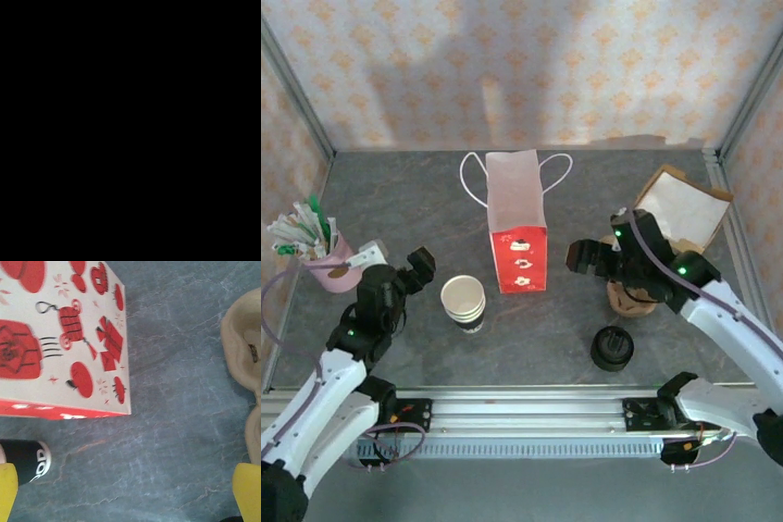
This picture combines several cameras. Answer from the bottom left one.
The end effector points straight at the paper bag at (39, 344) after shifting 70 mm left and 30 mm up.
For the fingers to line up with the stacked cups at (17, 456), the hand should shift 152 mm left.
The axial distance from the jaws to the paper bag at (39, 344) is 109 mm.
